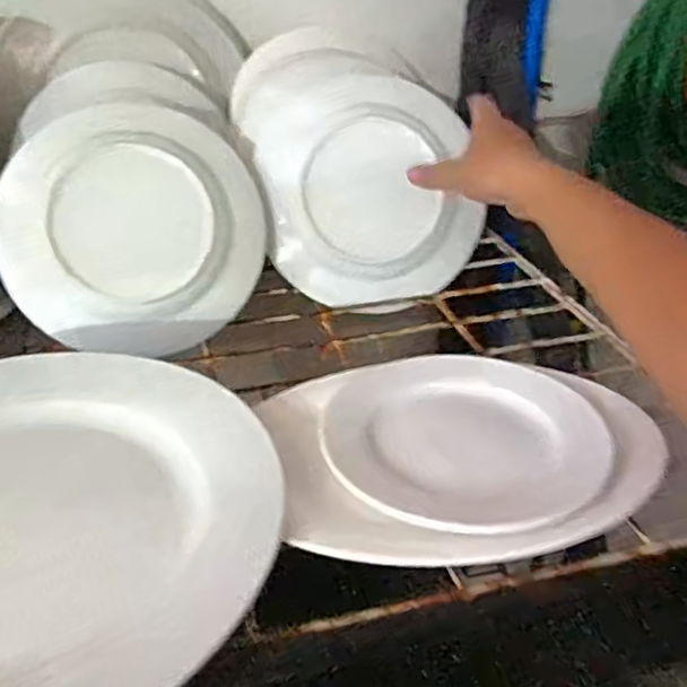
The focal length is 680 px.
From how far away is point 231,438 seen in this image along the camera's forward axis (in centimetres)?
36.4

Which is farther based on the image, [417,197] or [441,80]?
[441,80]

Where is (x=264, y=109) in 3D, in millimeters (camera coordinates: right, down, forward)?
(-69, -206, 601)

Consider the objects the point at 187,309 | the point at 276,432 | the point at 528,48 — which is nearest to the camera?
the point at 276,432

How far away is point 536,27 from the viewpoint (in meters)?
0.729

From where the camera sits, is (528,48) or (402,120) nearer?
(402,120)

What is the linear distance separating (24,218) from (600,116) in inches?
26.81

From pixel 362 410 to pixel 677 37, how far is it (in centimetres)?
59.4

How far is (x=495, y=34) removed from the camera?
29.23 inches

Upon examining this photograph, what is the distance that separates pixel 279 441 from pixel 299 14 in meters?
0.613

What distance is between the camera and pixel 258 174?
0.586 m

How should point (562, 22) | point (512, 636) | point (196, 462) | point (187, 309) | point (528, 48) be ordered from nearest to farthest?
1. point (196, 462)
2. point (187, 309)
3. point (512, 636)
4. point (528, 48)
5. point (562, 22)

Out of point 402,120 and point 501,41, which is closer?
point 402,120

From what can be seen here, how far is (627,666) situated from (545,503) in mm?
376

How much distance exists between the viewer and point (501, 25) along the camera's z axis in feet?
2.421

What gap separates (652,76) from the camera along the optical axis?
0.766 meters

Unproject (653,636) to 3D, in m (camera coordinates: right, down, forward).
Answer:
(0.277, 0.262, 0.610)

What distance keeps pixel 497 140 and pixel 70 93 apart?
365mm

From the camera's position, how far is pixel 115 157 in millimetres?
512

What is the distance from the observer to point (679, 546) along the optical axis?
1.089 feet

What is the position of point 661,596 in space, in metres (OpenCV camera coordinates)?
(0.284, 0.226, 0.611)

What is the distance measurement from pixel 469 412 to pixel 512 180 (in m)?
0.158

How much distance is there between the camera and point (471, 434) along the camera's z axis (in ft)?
1.272
